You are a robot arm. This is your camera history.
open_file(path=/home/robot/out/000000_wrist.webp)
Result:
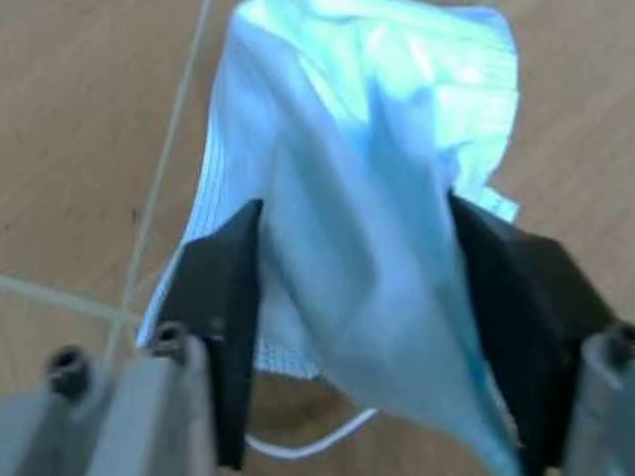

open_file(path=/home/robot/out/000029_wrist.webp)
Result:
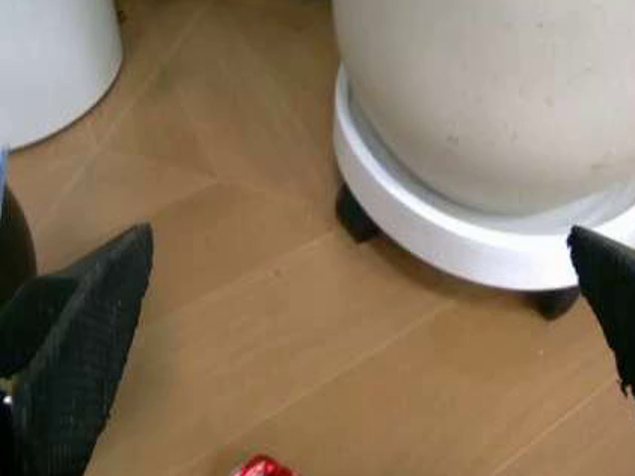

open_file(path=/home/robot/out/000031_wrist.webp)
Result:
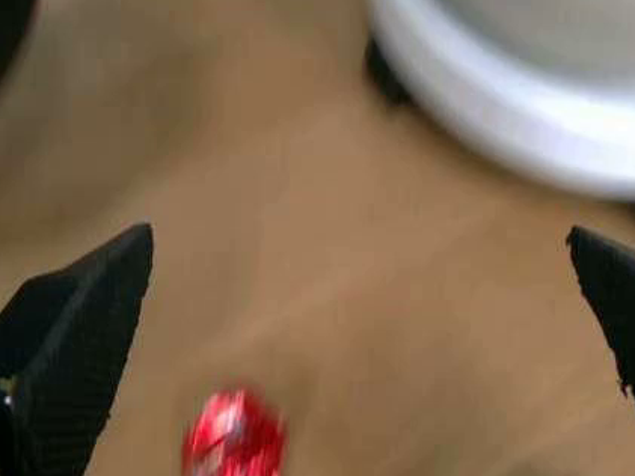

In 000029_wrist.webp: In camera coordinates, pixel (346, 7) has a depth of 48 cm.
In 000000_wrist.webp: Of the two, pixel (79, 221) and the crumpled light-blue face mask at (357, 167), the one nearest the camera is the crumpled light-blue face mask at (357, 167).
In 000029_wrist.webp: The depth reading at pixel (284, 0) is 96 cm.
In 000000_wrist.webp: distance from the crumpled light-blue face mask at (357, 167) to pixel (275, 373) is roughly 6 cm
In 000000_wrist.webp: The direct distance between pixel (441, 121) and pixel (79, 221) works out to 12 cm.
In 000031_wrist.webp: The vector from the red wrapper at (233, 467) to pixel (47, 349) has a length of 21 cm.
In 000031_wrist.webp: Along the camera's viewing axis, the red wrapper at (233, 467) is 27 cm out.
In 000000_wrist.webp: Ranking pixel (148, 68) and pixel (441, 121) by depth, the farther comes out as pixel (148, 68).
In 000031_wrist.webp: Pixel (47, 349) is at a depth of 8 cm.
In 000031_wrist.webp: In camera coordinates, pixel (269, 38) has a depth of 48 cm.
